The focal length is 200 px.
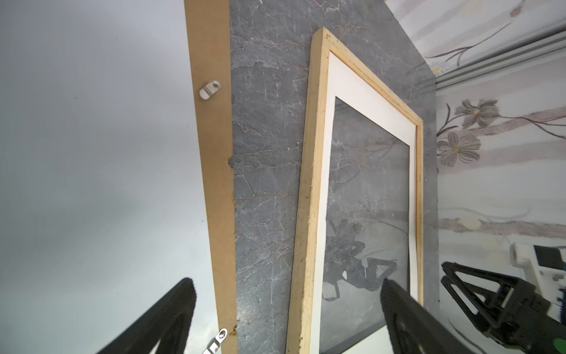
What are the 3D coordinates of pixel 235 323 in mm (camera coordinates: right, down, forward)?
(-47, 120, 171)

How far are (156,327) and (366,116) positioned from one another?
33.9 cm

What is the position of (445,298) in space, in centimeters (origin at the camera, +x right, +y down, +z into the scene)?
(45.5, 33.9, 57.7)

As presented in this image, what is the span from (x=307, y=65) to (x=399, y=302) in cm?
24.6

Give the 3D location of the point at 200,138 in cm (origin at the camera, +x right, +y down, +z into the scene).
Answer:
(-7.2, -2.8, 16.1)

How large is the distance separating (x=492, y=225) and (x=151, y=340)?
2.457 ft

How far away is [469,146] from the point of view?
58.5cm

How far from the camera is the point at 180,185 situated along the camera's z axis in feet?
0.489

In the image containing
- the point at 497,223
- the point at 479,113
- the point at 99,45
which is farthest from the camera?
the point at 479,113

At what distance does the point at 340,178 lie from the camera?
0.277 metres

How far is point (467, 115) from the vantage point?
0.597 m

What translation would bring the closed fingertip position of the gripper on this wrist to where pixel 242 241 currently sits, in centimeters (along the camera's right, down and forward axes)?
(-4.2, 0.6, 8.7)

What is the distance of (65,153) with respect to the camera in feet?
0.373

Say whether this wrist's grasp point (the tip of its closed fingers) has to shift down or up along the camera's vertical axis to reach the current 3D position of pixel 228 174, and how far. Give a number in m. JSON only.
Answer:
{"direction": "up", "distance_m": 0.051}

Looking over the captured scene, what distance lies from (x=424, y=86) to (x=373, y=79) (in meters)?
0.313

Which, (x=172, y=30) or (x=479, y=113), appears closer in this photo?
(x=172, y=30)

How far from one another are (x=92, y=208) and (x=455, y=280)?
1.385 feet

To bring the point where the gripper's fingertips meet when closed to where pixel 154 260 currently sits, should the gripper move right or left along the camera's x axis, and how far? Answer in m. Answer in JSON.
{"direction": "left", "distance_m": 0.093}

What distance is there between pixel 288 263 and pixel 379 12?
452mm

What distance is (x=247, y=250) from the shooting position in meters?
0.184

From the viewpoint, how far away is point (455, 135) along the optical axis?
24.20 inches

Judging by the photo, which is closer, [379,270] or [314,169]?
[314,169]

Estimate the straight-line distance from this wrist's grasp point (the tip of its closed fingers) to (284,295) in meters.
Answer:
0.133

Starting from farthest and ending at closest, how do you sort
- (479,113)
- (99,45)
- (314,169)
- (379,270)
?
(479,113) → (379,270) → (314,169) → (99,45)

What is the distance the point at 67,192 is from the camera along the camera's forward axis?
0.373 ft

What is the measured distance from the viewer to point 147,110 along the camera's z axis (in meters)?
0.139

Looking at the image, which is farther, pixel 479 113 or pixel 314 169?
pixel 479 113
